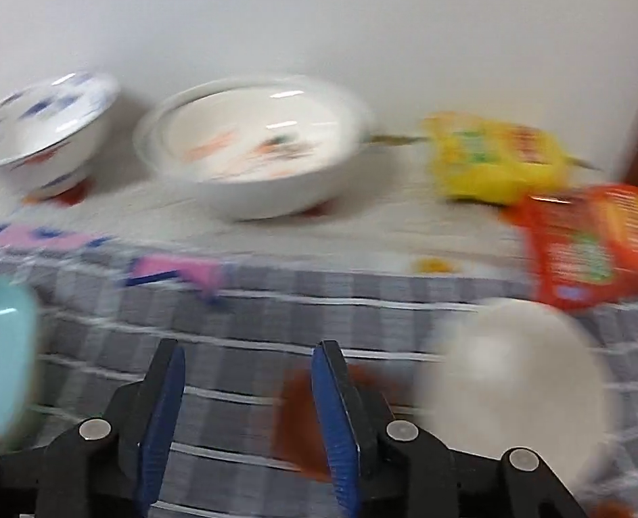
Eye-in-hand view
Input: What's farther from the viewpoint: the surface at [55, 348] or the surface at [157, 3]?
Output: the surface at [157, 3]
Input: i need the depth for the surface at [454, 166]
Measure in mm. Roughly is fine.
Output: 361 mm
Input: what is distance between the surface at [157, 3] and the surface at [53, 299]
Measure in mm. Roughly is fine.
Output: 315 mm
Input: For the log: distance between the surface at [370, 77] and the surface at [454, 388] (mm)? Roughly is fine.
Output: 336 mm
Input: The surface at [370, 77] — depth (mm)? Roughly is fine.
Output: 425 mm
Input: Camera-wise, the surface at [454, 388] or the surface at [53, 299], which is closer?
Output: the surface at [454, 388]
